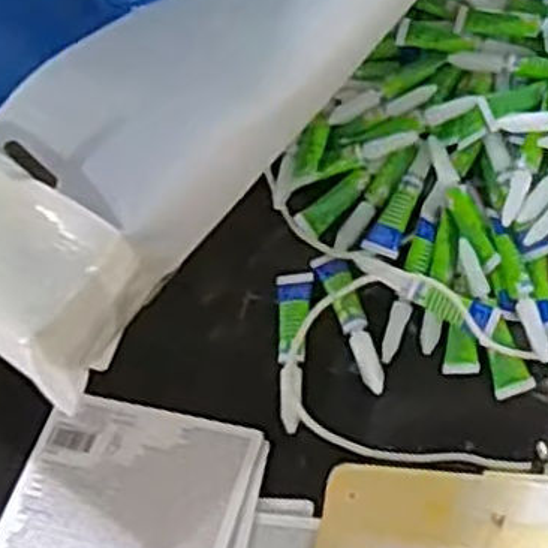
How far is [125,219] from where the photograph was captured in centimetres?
37.7

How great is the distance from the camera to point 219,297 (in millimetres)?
531

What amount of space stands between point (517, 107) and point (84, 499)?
30.1 centimetres

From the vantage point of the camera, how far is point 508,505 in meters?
0.431

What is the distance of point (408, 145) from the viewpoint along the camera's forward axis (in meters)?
0.523

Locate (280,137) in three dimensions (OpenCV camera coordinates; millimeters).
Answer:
(3, -60, 408)

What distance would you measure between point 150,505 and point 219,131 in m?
0.205

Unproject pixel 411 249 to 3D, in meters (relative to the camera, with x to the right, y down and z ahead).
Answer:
(0.074, -0.013, 0.504)

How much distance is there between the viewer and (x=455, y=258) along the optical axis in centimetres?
49.7

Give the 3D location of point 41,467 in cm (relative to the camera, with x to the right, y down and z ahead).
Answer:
(-11.4, 9.5, 51.9)

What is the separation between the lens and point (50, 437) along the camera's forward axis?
20.67 inches

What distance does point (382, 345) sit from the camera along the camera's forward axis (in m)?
0.500

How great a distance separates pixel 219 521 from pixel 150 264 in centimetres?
15.1

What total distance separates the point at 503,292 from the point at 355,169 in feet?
0.363

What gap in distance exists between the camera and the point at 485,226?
485mm

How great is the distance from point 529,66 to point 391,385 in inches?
7.54

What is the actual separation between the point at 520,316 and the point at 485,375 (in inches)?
1.39

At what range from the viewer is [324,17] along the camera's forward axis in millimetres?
398
